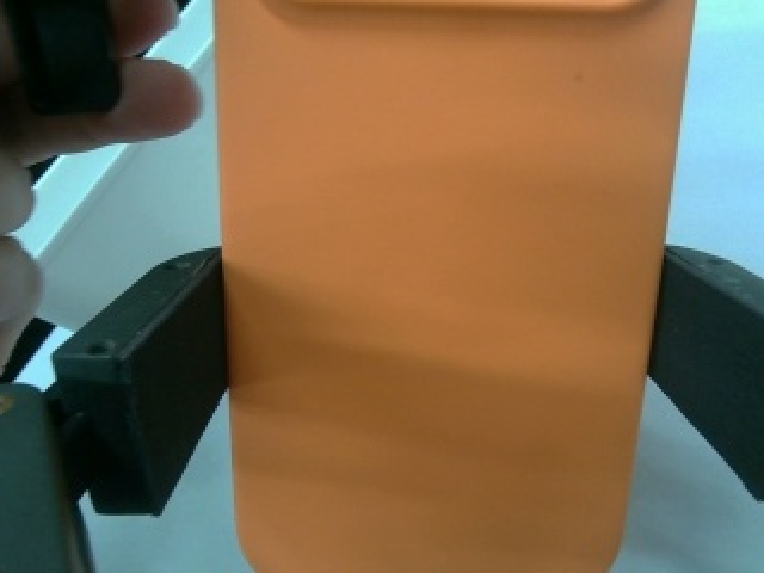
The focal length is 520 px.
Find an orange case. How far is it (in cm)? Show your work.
Pixel: (447, 130)
Edges: (228, 286), (655, 286)
Size in pixels = 655 - 228 = 427 px
Real size ≈ 6.8 cm
Distance = focal length · real size / size in pixels = 520 · 6.8 / 427 = 8.3 cm
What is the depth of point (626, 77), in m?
0.078
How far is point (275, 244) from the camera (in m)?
0.081
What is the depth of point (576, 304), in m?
0.080
